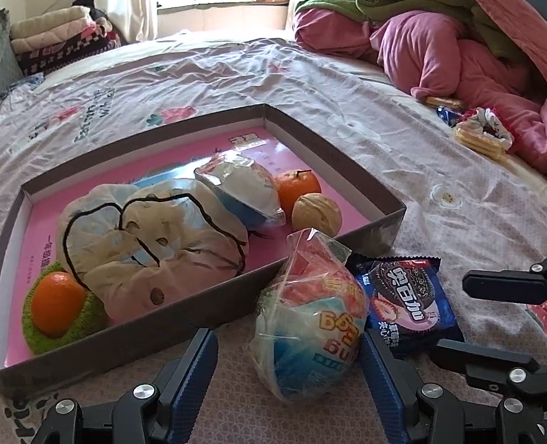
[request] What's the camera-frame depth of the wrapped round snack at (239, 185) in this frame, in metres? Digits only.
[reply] 0.171
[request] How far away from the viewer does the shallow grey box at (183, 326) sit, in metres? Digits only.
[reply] 0.138
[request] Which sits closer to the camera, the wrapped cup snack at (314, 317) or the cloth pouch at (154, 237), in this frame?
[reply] wrapped cup snack
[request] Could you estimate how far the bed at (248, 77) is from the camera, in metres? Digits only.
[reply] 0.514
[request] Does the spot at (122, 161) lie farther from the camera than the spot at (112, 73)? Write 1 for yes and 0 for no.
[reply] 0
